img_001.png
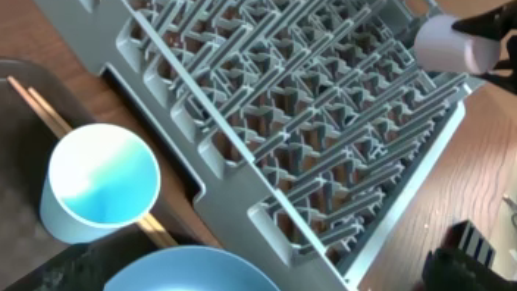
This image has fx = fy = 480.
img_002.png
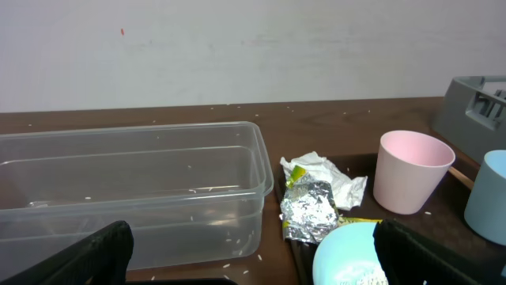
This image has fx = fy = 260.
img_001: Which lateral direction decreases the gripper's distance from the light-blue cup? Left.
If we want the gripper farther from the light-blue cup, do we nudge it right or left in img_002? Left.
